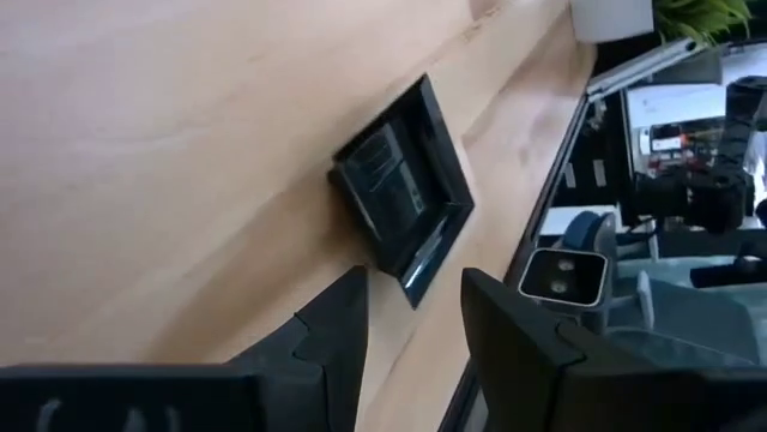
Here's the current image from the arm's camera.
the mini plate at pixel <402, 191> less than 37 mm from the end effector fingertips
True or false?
False

